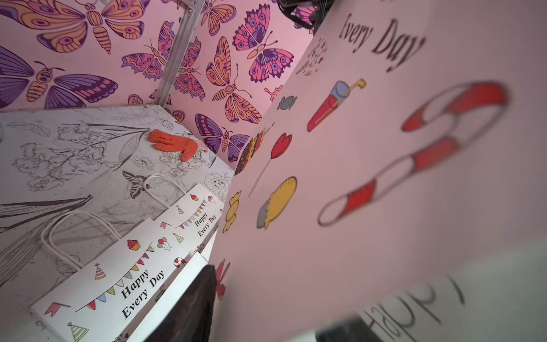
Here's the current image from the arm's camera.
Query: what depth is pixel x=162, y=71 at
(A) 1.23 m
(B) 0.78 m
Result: B
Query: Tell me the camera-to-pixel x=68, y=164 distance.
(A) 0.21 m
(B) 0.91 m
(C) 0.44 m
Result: C
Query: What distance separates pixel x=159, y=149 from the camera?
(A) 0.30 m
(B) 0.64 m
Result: B
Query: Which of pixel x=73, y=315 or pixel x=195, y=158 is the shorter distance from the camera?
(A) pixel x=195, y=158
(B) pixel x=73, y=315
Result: B
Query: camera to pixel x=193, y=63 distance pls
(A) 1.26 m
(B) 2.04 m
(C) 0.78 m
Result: C
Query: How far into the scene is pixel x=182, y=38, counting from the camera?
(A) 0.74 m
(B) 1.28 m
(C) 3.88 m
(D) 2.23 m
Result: A
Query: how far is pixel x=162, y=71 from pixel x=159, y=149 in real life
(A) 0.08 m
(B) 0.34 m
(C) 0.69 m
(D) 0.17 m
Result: B
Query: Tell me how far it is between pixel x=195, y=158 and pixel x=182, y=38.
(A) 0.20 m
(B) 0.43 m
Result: B
